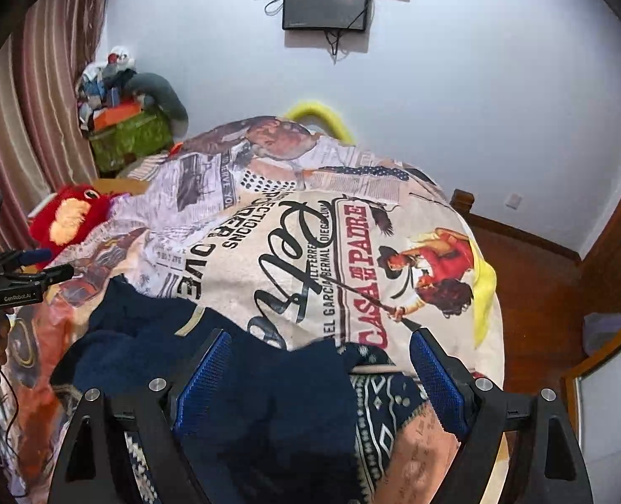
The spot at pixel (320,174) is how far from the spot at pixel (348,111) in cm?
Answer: 87.8
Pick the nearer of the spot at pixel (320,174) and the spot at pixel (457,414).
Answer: spot at pixel (457,414)
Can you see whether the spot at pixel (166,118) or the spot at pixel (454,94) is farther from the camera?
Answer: spot at pixel (166,118)
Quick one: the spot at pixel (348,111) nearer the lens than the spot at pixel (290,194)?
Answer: No
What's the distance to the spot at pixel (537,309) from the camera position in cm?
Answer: 95.4
